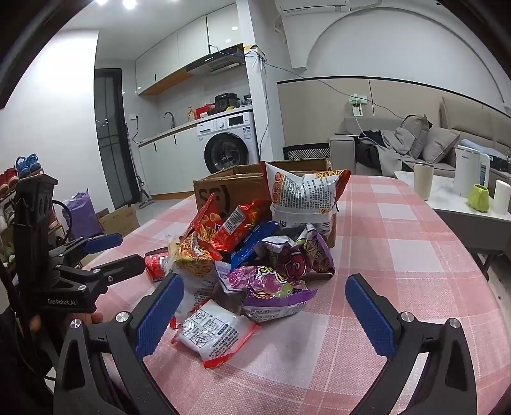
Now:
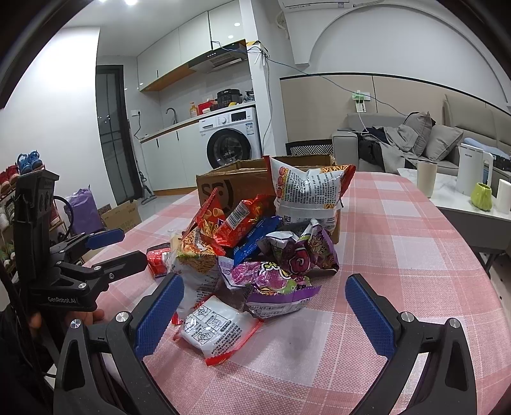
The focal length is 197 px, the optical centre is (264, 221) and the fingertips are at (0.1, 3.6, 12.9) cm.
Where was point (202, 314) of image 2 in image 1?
[200, 318]
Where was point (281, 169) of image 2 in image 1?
[277, 174]
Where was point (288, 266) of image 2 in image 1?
[284, 270]
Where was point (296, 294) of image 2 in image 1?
[292, 297]
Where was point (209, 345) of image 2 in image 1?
[207, 348]
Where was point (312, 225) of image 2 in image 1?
[307, 229]
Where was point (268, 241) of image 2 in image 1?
[264, 246]
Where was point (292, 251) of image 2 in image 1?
[288, 255]
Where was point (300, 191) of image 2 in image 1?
[295, 196]
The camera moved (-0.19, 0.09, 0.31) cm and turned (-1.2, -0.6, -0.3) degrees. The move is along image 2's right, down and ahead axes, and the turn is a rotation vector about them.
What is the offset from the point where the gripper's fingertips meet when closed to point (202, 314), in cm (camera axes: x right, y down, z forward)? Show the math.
Same point in image 1: (200, 318)
Lens distortion: too large to triangulate
Depth ≈ 18.0 cm
Right of the camera ≈ -6.3 cm
Down from the camera ≈ 9.6 cm
Offset = (right, down, depth) − fingertips = (-6.3, 9.6, 18.0) − (0.1, 3.6, 12.9) = (-6.4, 6.0, 5.1) cm
Would the fingertips close on that exact spot? no
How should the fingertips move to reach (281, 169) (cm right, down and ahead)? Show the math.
Same point in image 1: (277, 174)
Lens distortion: small
With the camera's turn undone = (277, 174) rotated by (1.2, 0.6, 0.3) degrees = (279, 170)
Shift in x = 279 − 281 = -2 px, too small to triangulate
Depth ≈ 21.6 cm
Right of the camera ≈ 2.0 cm
Down from the camera ≈ -5.9 cm
Offset = (right, down, depth) − fingertips = (2.0, -5.9, 21.6) − (0.1, 3.6, 12.9) = (1.9, -9.5, 8.7) cm
Would the fingertips close on that exact spot? no
